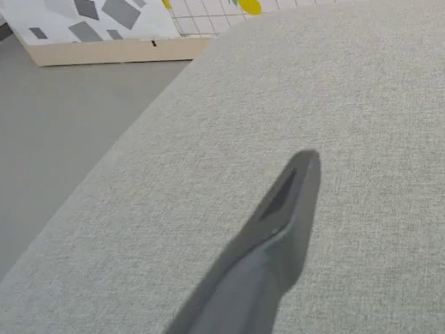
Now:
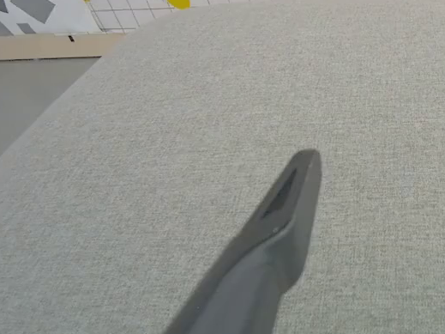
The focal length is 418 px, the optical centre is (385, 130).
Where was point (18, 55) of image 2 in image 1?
[107, 59]
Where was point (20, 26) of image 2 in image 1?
[109, 32]
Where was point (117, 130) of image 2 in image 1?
[222, 119]
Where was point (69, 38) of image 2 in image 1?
[152, 43]
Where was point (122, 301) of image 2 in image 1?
hidden
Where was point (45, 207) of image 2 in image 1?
[167, 183]
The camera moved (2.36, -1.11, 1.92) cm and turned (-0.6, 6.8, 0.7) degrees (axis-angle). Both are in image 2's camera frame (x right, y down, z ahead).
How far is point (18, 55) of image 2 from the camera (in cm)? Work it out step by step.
Same point in image 1: (107, 59)
Lens distortion: too large to triangulate
Estimated depth ≈ 108.5 cm
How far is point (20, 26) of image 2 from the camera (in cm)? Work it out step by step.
Same point in image 1: (109, 32)
Lens distortion: too large to triangulate
Estimated depth ≈ 102.3 cm
